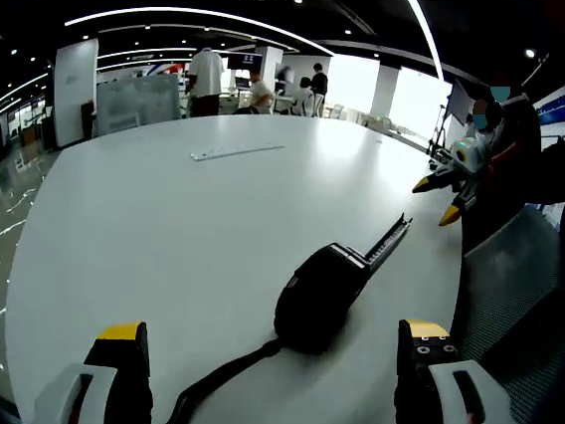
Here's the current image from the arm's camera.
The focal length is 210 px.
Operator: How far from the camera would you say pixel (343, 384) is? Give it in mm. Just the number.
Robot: 128
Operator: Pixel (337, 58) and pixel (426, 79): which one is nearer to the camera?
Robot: pixel (426, 79)
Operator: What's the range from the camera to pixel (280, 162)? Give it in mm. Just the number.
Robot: 487
